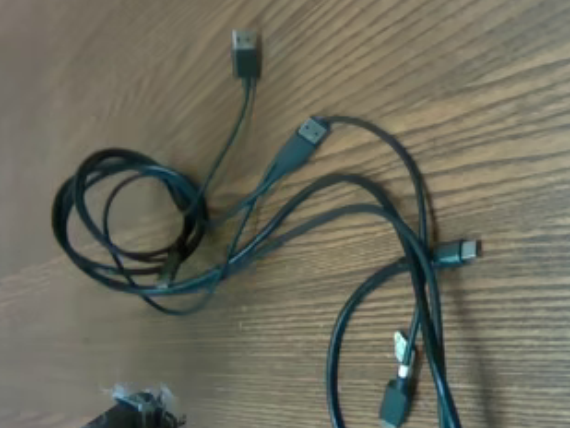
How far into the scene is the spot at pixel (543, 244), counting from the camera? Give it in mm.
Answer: 225 millimetres.
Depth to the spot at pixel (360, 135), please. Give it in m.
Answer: 0.315 metres.
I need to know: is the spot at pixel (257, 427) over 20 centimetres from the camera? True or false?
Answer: True.
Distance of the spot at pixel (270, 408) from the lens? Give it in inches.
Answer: 14.7 inches.
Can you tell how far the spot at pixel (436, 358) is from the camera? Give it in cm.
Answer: 25.3 centimetres.
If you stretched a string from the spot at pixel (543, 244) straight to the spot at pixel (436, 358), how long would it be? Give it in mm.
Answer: 69 millimetres.
